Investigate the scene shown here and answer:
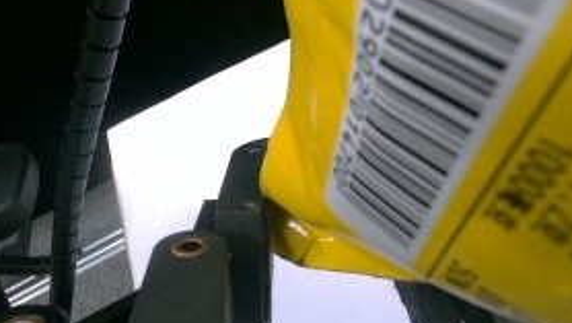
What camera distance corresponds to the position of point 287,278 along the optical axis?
0.231 metres

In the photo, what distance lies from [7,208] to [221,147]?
0.441 feet

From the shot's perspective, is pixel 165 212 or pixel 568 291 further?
pixel 165 212

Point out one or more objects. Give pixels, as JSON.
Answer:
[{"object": "ribbed cable", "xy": [89, 103]}, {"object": "packet", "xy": [517, 114]}]

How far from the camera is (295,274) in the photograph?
23.0 cm

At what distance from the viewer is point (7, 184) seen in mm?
253

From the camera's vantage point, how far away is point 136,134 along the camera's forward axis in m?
0.360

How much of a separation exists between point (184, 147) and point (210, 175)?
0.044 meters

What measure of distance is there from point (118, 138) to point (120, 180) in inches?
1.99

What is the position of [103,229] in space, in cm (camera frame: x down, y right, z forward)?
(19.8, -53.1, 131.3)

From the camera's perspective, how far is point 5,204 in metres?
0.242

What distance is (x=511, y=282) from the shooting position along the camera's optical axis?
0.052 metres

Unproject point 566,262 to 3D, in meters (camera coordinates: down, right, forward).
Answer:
(0.011, 0.030, 0.047)

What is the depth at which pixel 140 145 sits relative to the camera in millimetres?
348

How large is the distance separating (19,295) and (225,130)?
1.192 meters

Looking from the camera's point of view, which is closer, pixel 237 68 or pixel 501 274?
pixel 501 274

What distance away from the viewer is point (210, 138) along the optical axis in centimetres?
32.9
